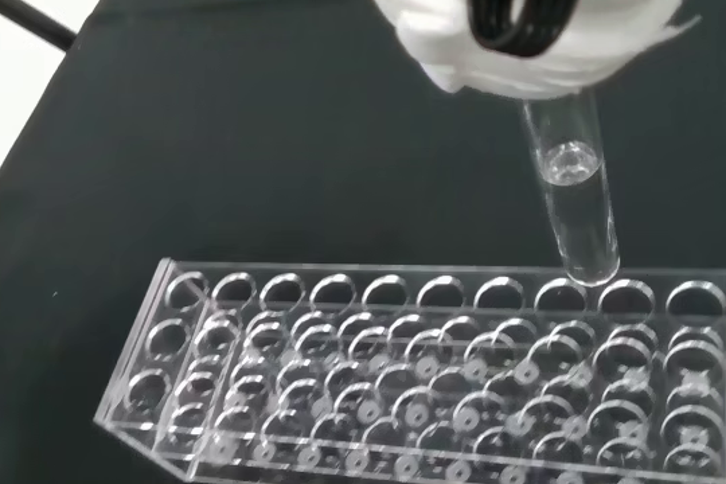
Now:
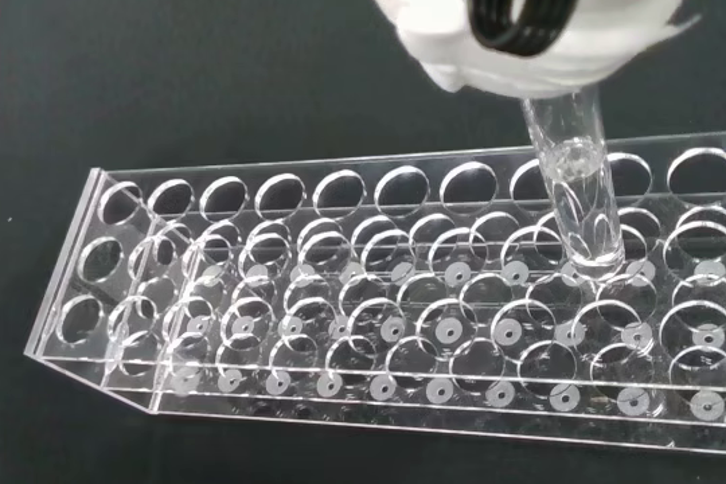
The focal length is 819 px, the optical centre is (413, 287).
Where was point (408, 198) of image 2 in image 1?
[444, 303]
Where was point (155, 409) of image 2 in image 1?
[191, 477]
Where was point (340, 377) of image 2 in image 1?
[368, 454]
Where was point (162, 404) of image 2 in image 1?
[198, 472]
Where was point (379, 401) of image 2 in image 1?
[403, 478]
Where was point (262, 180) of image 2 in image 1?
[318, 280]
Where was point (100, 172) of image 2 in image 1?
[169, 262]
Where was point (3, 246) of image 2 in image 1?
[49, 318]
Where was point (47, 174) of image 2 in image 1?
[95, 255]
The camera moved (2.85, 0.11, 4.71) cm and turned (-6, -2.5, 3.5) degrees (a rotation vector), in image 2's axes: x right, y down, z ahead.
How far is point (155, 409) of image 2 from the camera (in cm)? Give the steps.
Match in image 1: (191, 477)
Lens distortion: small
With the camera's turn undone = (191, 477) rotated by (6, 2.5, -3.5) degrees = (242, 399)
Shift in x = 242 - 155 = 87 px
Pixels from centre = 242 - 413 = -171 px
Depth = (focal length × move right - pixels from centre × move ahead) / shift = (819 × 2.85 - (-171) × 4.71) / 87 = (2334.15 - (-805.41)) / 87 = 3139.56 / 87 = 36.1 cm
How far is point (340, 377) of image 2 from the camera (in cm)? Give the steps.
Match in image 1: (368, 454)
Lens distortion: small
With the camera's turn undone = (368, 454) rotated by (6, 2.5, -3.5) degrees = (412, 367)
Shift in x = 412 - 340 = 72 px
Pixels from centre = 412 - 413 = -1 px
Depth = (focal length × move right - pixels from centre × move ahead) / shift = (819 × 2.85 - (-1) × 4.71) / 72 = (2334.15 - (-4.71)) / 72 = 2338.86 / 72 = 32.5 cm
